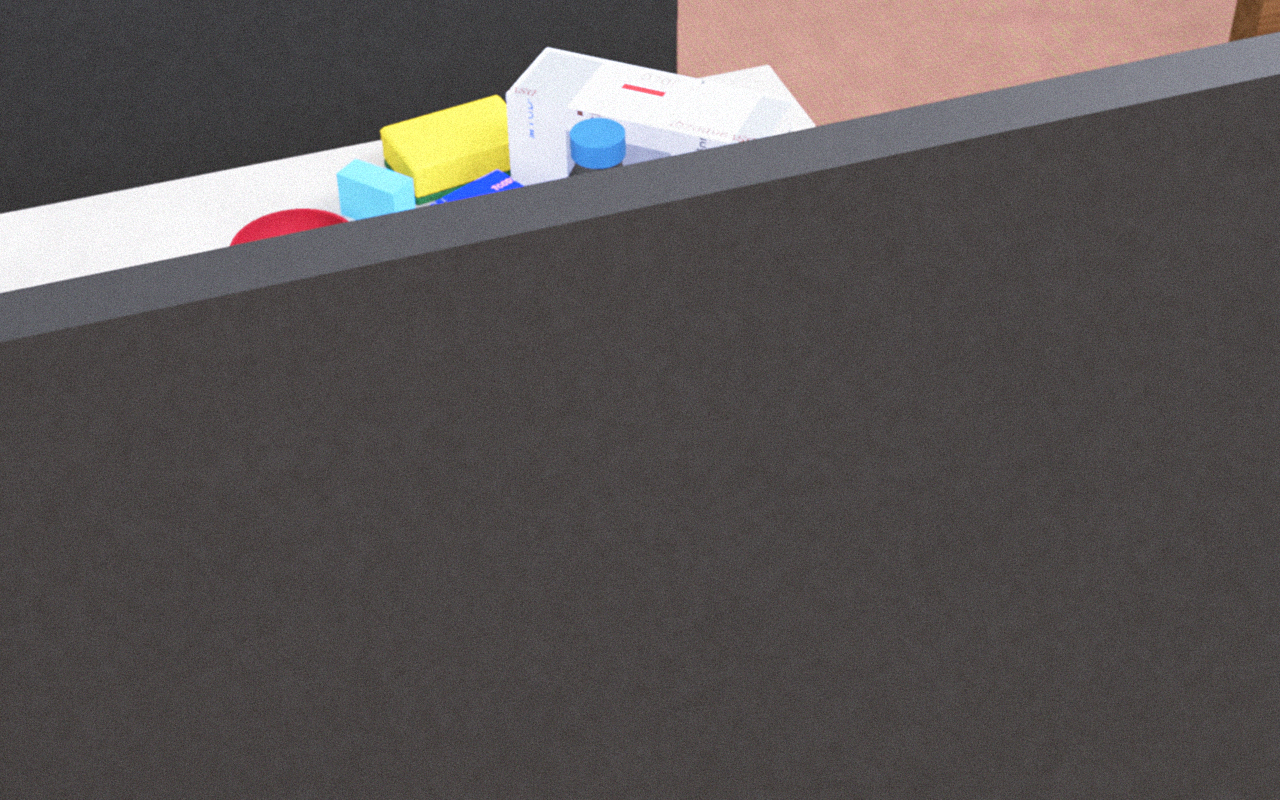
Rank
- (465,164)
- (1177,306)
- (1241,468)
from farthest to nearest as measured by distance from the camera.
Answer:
1. (465,164)
2. (1241,468)
3. (1177,306)

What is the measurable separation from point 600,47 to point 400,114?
0.183 metres

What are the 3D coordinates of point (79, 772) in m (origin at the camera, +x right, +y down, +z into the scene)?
(-0.161, 0.107, 0.573)

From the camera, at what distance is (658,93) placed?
1.290 m

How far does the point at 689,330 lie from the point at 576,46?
1207 mm

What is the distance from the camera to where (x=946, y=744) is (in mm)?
710

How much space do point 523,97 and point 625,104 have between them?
0.067 m

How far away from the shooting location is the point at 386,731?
606 millimetres

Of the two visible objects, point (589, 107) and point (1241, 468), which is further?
point (589, 107)

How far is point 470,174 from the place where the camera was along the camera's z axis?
1.379 meters

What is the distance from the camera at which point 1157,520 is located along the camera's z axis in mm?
670

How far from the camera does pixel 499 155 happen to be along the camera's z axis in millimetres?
1382

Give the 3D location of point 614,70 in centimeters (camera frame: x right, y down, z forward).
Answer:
(-1.7, -21.7, 131.2)

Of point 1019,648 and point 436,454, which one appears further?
point 1019,648

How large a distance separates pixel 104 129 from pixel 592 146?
69.8 centimetres

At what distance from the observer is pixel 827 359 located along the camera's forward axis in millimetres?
571

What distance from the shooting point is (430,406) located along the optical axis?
532 millimetres
